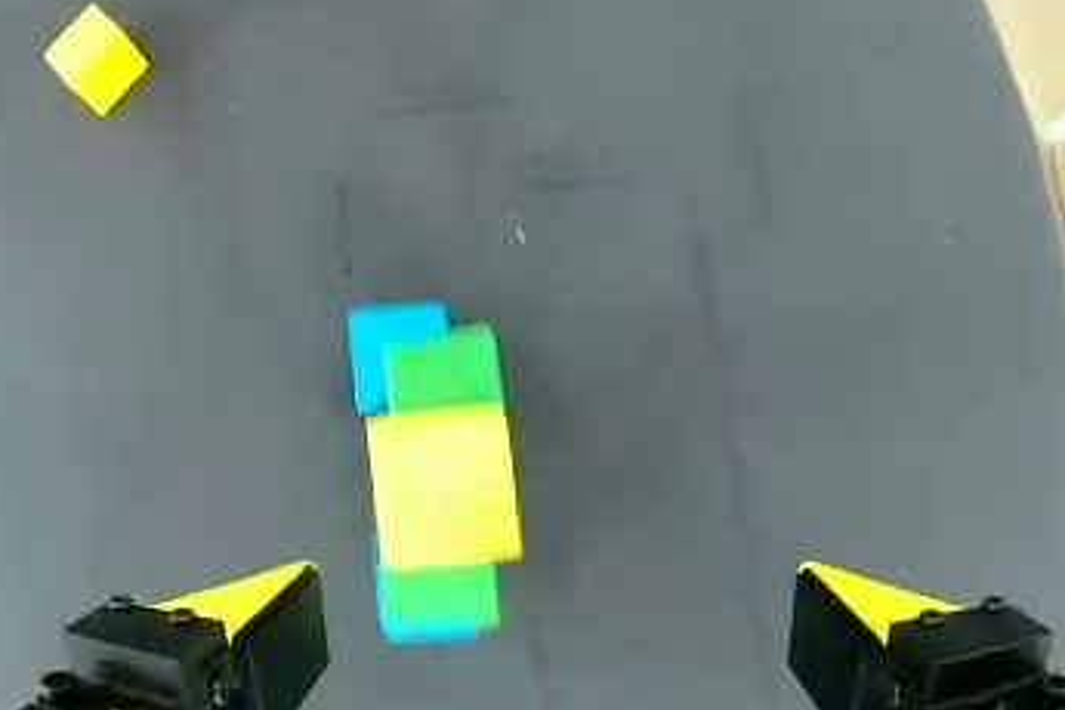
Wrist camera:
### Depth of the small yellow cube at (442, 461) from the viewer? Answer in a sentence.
Along the camera's viewing axis, the small yellow cube at (442, 461) is 13.3 cm out.

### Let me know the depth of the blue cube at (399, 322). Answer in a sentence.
The z-distance from the camera to the blue cube at (399, 322) is 19.3 cm.

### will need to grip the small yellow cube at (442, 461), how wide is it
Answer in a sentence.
The breadth of the small yellow cube at (442, 461) is about 3.0 cm.

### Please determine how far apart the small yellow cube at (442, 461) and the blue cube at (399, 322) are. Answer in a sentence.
From the small yellow cube at (442, 461) to the blue cube at (399, 322) it is 7.2 cm.

